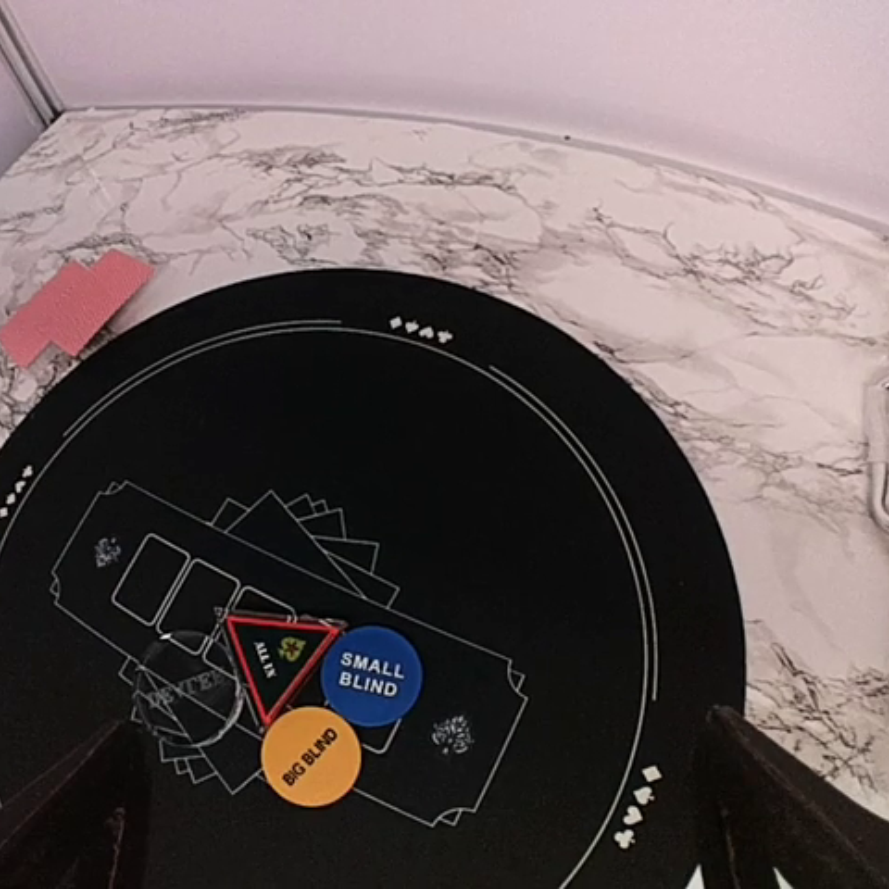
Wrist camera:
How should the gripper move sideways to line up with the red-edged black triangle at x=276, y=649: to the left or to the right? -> Left.
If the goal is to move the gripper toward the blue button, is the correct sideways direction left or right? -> Left.
